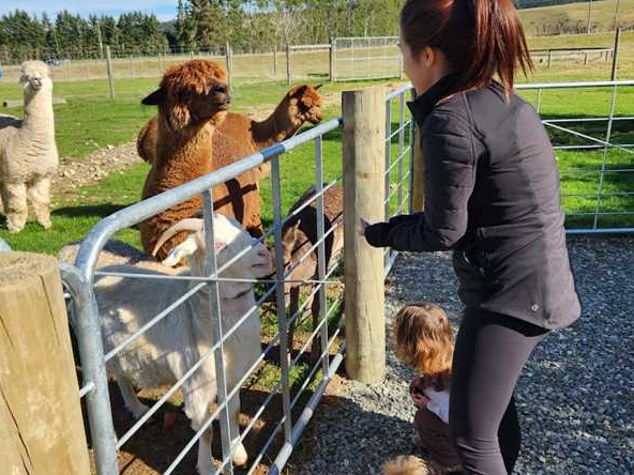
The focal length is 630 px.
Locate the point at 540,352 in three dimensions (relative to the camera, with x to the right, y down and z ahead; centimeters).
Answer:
(159, 83, 467)

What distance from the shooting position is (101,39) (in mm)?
55366

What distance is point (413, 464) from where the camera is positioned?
2475mm

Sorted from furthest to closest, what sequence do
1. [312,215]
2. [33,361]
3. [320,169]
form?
[312,215] → [320,169] → [33,361]

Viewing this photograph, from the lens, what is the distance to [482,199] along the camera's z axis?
206 cm

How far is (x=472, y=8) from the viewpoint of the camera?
6.45 feet

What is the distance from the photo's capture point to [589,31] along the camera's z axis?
5366 centimetres

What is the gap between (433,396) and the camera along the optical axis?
310cm

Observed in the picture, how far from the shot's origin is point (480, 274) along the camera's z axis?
7.05 feet

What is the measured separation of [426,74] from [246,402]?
2.63m

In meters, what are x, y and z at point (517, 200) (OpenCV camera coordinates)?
(0.63, -0.12, 2.06)

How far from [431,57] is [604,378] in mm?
3106

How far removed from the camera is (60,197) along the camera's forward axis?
9694 millimetres

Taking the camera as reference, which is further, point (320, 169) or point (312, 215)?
point (312, 215)

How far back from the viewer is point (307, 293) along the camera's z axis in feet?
18.3

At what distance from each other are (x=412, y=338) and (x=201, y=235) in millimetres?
1119

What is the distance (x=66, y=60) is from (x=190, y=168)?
125ft

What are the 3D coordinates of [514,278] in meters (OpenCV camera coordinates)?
(0.63, 0.13, 2.10)

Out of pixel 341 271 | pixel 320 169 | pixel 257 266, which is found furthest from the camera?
pixel 341 271

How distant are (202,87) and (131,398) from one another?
228cm

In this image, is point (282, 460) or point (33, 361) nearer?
point (33, 361)

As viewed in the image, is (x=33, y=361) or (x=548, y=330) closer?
(x=33, y=361)

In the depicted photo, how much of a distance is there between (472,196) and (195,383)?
5.51ft
